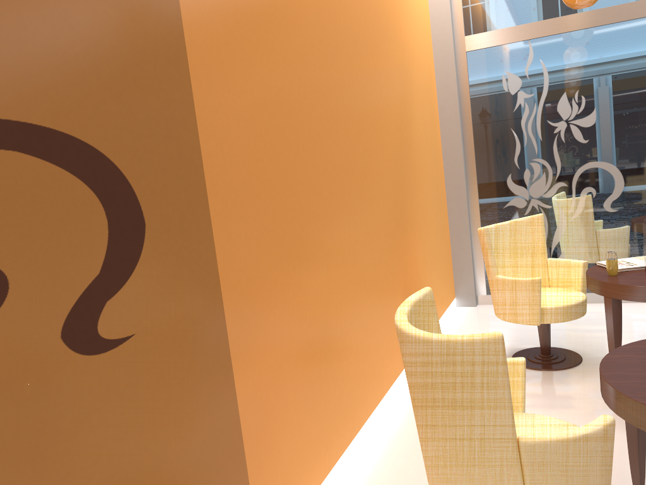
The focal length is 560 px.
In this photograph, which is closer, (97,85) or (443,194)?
(97,85)

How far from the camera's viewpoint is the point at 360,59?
3.46 metres

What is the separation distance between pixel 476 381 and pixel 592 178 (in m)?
4.13

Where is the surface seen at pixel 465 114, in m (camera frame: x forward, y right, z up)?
(5.47, 1.40, 1.25)

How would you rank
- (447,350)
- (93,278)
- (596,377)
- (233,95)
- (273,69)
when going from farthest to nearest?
(596,377) > (273,69) > (233,95) > (447,350) > (93,278)

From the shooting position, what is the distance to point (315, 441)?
2.57m

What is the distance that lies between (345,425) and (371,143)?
1.72m

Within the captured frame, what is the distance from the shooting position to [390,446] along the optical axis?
3.07 m

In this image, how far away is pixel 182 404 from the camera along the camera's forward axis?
174cm

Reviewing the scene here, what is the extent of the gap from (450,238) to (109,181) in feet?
14.9

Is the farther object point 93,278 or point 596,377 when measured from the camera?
point 596,377

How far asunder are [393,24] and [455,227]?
220 cm

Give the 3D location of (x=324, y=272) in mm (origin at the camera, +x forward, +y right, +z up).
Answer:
(2775, 8, -149)

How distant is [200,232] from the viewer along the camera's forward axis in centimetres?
187

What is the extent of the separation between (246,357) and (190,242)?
527mm

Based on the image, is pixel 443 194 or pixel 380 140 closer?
pixel 380 140

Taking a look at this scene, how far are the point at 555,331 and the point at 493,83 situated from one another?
7.79 feet

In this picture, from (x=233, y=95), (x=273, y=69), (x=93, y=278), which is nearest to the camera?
(x=93, y=278)

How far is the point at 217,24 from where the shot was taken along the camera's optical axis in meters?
2.03

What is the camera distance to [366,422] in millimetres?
3403

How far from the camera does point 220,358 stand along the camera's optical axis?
6.34 ft

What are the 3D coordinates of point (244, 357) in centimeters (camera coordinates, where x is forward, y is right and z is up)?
(207, -29, -43)

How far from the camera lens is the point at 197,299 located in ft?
6.01
